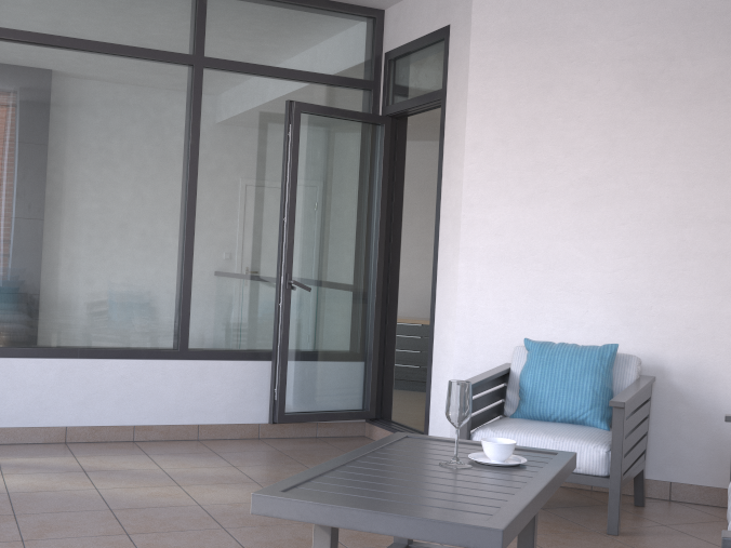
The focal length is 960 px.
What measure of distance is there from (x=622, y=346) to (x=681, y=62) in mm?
1527

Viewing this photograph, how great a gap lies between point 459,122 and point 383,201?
39.4 inches

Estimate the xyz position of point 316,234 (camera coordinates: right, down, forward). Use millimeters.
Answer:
(-314, -255, 6108)

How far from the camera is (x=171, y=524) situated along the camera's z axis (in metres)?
4.04

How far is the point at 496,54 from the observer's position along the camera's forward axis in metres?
5.38

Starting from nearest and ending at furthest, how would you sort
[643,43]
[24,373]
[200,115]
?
[643,43] < [24,373] < [200,115]

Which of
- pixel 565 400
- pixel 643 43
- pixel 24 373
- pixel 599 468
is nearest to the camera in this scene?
pixel 599 468

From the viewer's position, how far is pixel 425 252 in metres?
10.6

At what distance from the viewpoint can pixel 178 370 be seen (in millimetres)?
5957

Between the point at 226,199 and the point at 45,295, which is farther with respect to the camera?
the point at 226,199

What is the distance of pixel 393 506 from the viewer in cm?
262

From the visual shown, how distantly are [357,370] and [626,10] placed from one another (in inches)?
109

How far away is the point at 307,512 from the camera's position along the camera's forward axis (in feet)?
8.54

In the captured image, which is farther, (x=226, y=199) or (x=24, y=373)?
(x=226, y=199)

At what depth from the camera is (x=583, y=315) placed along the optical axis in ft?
17.0

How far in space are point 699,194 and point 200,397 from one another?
3.18 metres

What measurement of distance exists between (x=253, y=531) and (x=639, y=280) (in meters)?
2.43

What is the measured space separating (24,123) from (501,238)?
2.85 metres

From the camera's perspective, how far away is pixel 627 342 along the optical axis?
510cm

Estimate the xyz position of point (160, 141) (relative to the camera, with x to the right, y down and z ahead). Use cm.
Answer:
(-127, -83, 594)

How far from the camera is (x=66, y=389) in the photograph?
568cm

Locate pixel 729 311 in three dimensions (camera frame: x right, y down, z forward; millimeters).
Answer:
(1865, 194, 4925)

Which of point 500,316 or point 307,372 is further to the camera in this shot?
point 307,372
